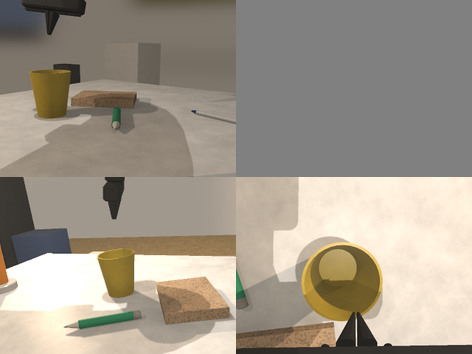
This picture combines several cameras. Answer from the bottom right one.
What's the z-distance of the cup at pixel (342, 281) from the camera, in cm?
Roughly 34.9 cm from the viewpoint.
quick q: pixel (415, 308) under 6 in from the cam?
No.
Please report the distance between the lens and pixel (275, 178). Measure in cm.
It's 31.9 cm away.
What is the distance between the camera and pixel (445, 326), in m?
0.388 m from the camera.
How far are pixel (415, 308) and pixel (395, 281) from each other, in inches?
It's about 2.3 in.
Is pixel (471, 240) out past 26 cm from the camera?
Yes.
